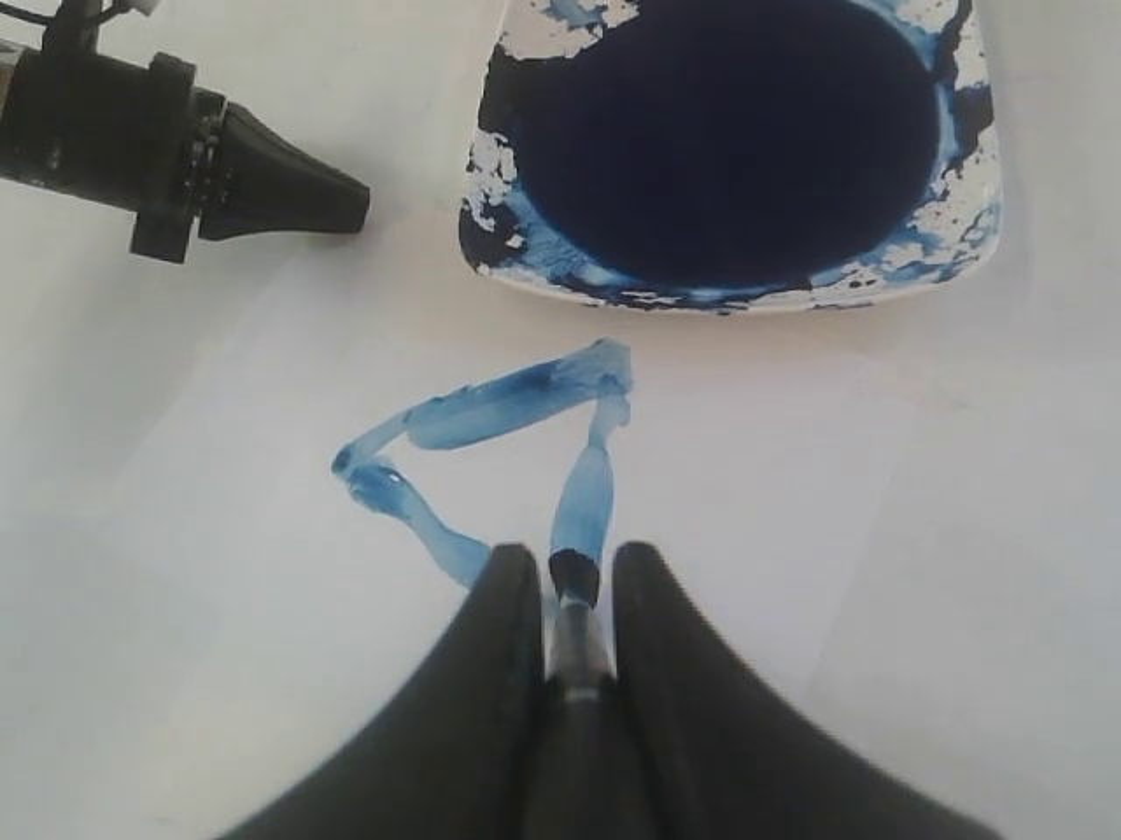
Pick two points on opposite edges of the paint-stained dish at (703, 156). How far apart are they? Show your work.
Physical size ≈ 24.2 cm
Opposite edges: (470, 156), (997, 156)
Size in pixels = 997 − 470 = 527 px
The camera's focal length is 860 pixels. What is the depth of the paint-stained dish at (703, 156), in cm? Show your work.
Depth = focal length × physical size / size in pixels = 860 × 24.2 / 527 = 39.5 cm
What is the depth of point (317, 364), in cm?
39.9
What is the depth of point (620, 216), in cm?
40.6
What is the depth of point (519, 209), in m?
0.418
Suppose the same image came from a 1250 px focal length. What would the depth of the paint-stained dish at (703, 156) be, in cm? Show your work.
Depth = focal length × physical size / size in pixels = 1250 × 24.2 / 527 = 57.4 cm
